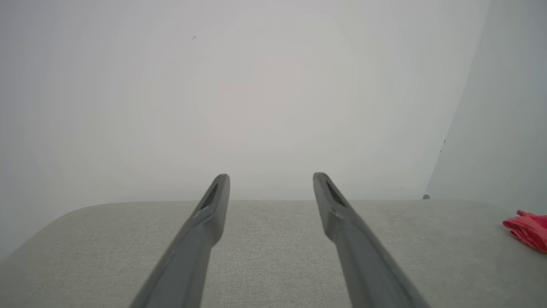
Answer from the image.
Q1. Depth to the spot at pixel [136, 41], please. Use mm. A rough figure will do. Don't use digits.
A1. four hundred fifty-two millimetres

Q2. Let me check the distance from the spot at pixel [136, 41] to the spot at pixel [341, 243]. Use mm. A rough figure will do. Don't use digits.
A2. five hundred sixty-seven millimetres

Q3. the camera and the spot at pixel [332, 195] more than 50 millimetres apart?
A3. yes

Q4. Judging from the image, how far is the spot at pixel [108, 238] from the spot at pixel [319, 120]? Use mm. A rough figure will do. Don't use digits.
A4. five hundred twenty-seven millimetres

